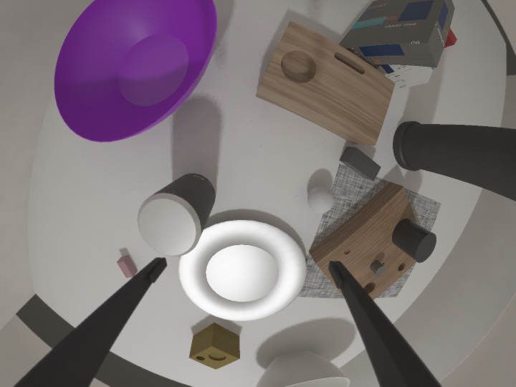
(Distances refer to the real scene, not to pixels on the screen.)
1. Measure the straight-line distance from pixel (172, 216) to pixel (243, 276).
206 mm
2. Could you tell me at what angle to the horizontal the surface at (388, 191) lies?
90 deg
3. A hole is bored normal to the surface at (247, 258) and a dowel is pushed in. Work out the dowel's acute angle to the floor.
90 deg
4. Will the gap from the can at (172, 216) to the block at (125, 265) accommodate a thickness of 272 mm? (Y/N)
N
